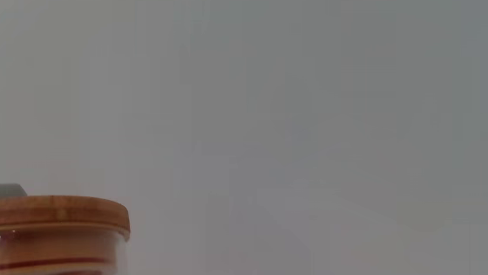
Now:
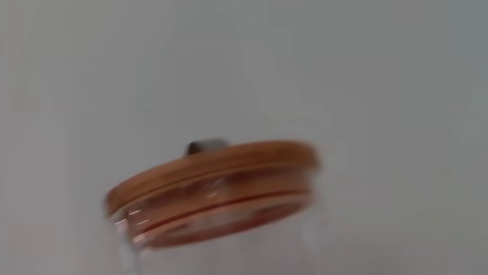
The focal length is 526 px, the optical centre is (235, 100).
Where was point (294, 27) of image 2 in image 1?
[140, 75]
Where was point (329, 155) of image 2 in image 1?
[154, 217]
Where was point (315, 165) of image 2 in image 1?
[124, 229]
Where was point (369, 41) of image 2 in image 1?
[212, 102]
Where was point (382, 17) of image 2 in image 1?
[229, 80]
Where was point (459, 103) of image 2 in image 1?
[289, 177]
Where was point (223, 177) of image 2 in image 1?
[2, 234]
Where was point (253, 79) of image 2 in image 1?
[85, 123]
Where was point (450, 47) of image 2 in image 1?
[287, 120]
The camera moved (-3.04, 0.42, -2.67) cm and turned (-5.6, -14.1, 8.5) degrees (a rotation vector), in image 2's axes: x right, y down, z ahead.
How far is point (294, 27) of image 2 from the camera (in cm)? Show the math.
In image 1: (140, 75)
Lens distortion: small
With the camera's turn undone = (140, 75) rotated by (5.6, 14.1, -8.5) degrees = (263, 28)
Shift in x = 263 - 294 = -31 px
Pixels from centre = 263 - 235 = 28 px
Depth = (focal length * move right - pixels from centre * move ahead) / shift = (526 * (-3.04) - 28 * (-2.67)) / (-31) = (-1599.04 - (-74.76)) / (-31) = -1524.28 / (-31) = 49.2 cm
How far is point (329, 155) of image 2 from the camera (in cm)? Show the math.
In image 1: (154, 217)
Lens distortion: small
With the camera's turn undone = (154, 217) rotated by (5.6, 14.1, -8.5) degrees = (298, 165)
Shift in x = 298 - 329 = -31 px
Pixels from centre = 298 - 235 = 63 px
Depth = (focal length * move right - pixels from centre * move ahead) / shift = (526 * (-3.04) - 63 * (-2.67)) / (-31) = (-1599.04 - (-168.21)) / (-31) = -1430.83 / (-31) = 46.2 cm
